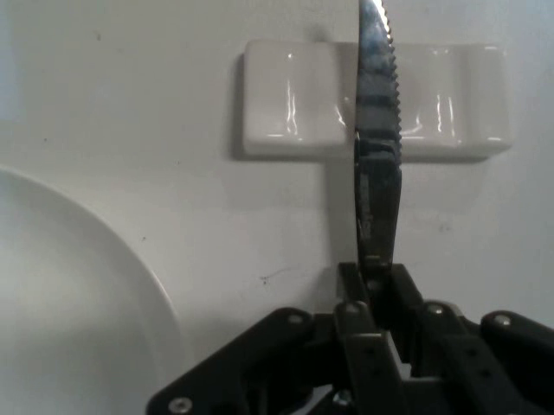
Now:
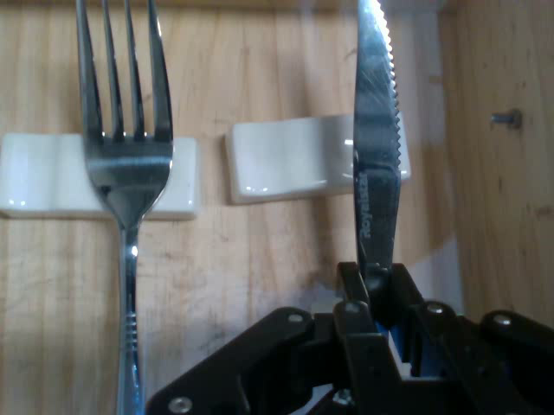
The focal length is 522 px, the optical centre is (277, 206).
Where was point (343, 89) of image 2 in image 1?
out of view
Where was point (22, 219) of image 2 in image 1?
out of view
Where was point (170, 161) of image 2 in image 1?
out of view
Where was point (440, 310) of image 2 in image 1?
on the gripper
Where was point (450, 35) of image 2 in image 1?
out of view
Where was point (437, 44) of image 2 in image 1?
out of view
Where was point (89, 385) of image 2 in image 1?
out of view
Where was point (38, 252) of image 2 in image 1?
out of view
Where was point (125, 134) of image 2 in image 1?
out of view
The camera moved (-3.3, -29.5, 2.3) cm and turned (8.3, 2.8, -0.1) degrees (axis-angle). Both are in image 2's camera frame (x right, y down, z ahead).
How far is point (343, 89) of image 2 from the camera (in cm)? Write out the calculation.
Same point in image 1: out of view, so can't triangulate
Depth by eye ≈ 24.4 cm
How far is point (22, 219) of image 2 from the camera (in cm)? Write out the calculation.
Same point in image 1: out of view, so can't triangulate
Depth by eye ≈ 21.7 cm
